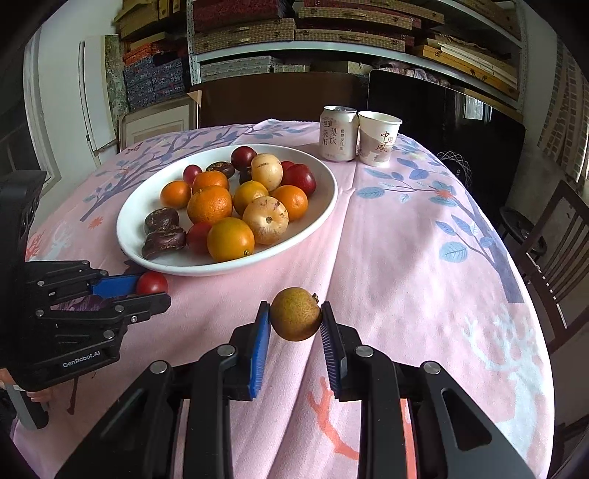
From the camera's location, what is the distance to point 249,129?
0.480 m

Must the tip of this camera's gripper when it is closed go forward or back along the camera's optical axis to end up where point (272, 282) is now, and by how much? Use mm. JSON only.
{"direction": "forward", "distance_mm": 58}

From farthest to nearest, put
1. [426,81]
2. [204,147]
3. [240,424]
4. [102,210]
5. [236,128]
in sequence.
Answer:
[426,81], [236,128], [204,147], [102,210], [240,424]

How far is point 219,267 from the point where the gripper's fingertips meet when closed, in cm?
6.3

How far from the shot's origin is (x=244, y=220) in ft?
0.618

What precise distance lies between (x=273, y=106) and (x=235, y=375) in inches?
47.05

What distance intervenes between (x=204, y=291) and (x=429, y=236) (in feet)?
0.742

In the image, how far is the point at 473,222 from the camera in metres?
0.223

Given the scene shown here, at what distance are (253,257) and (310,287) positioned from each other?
0.054m

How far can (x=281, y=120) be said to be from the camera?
1.015 m

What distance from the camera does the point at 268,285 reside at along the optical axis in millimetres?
185

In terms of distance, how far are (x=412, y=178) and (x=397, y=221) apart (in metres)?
0.130

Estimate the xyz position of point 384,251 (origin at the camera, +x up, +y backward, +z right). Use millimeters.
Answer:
(0, -204, 83)

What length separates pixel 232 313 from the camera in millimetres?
166

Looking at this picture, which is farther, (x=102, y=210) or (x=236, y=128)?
(x=236, y=128)

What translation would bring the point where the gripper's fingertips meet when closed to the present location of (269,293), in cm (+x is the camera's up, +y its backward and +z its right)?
(0.3, -5.0, -2.3)

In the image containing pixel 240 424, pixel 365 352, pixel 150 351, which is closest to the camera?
pixel 365 352

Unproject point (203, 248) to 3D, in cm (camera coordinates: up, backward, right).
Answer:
(0.3, -18.4, -8.0)

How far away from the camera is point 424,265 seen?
7.35 inches

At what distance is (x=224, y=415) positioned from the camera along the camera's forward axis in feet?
0.159

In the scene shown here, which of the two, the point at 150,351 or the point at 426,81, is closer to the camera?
the point at 150,351

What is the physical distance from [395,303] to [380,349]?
0.137ft

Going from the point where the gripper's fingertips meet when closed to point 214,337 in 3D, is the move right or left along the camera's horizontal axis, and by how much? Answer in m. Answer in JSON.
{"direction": "left", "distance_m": 0.061}

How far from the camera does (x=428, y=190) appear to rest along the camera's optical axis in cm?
27.9

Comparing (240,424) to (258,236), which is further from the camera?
(258,236)

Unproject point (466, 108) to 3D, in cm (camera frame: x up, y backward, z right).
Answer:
(69.0, -69.5, 82.5)

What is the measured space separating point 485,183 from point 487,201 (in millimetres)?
118
